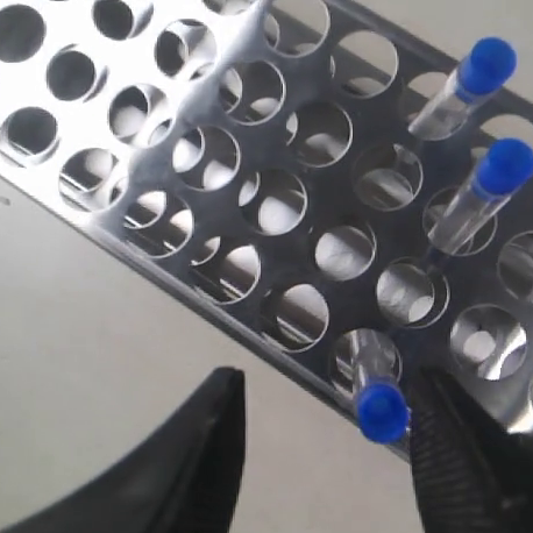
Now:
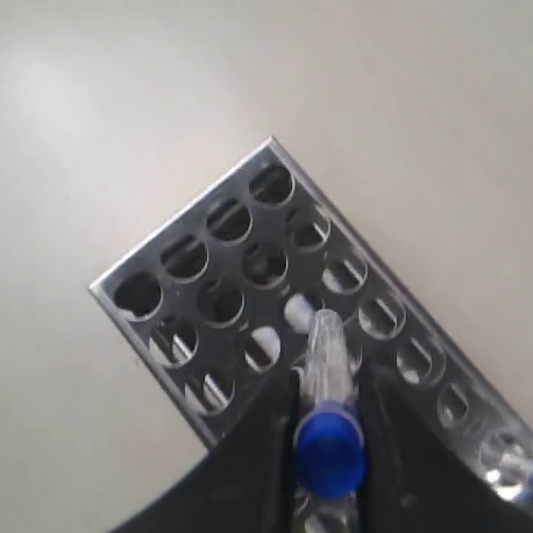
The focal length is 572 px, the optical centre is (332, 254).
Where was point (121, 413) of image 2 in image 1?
[7, 266]
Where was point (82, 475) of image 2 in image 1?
out of view
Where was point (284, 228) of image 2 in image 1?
out of view
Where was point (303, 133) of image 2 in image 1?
out of view
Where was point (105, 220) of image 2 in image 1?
out of view
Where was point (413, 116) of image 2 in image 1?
out of view
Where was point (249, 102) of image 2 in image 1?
out of view
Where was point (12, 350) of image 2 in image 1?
out of view
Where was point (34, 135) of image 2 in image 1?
out of view
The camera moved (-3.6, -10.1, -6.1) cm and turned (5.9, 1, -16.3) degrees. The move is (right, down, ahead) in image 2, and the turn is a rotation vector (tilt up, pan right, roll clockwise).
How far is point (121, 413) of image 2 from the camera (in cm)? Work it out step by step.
Match in image 1: (7, 266)
Lens distortion: small
Without the rotation = (7, 266) rotated by (-5.9, -1, 16.3) degrees = (-4, 230)
Disparity in y = 230 - 413 = -183 px
Pixels from centre = 230 - 254 = -24 px
Depth = (focal length × move down - pixels from centre × move ahead) / disparity = (572 × (-10.1) - (-24) × (-6.1)) / (-183) = (-5777.2 - 146.4) / (-183) = -5923.6 / (-183) = 32.4 cm
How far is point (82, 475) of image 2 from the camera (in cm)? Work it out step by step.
Match in image 1: out of view, so can't triangulate
Estimated depth ≈ 32.2 cm
